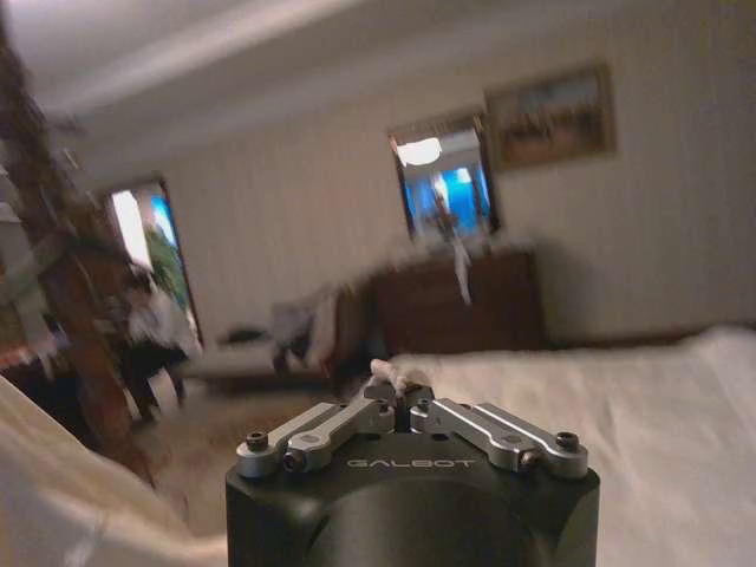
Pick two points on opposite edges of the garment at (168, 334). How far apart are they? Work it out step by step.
True size ≈ 55.7 cm
Edge pixels: (142, 308), (189, 356)
Size in the image = √((189 - 142)² + (356 - 308)²) = 67 px
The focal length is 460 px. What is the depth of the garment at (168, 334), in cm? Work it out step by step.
Distance from the camera = focal length × true size / size in the image = 460 × 55.7 / 67 = 382.4 cm
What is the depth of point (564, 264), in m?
3.459
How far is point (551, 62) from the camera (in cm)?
324.6
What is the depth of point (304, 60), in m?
3.464
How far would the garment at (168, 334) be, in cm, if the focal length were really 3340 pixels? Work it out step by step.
Distance from the camera = focal length × true size / size in the image = 3340 × 55.7 / 67 = 2776.7 cm
